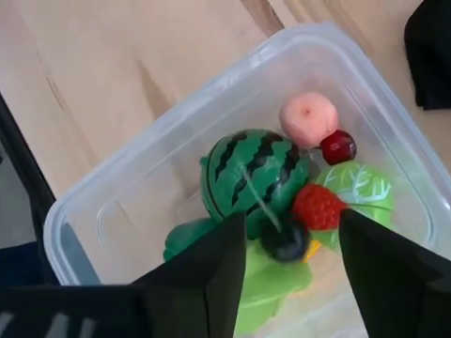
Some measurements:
Input: Were the photo printed and hung upside down on a wall, which of the red cherry @ (338, 145) or the dark cherry @ (286, 240) would be seen nearer the ceiling?
Output: The dark cherry.
Input: For the longest reach from an image edge to the tupperware, should the arm enter from the left or right edge?
Output: Right.
Input: Which way would a fan aimed from the red cherry @ (338, 145) at the tupperware push the air, left or right as seen by the camera?
Output: Left.
Input: Discarding the one that sits higher in the picture, which of the red cherry @ (338, 145) or the tupperware is kept?
Output: The tupperware.
Input: If a ripple spread out evenly in all directions from the camera, which object would it pass first, the dark cherry @ (286, 240) or the tupperware?
Output: The dark cherry.
Input: If they were matching objects, which would take up more pixels in this wrist-camera shot, the tupperware or the dark cherry @ (286, 240)?
Output: The dark cherry.
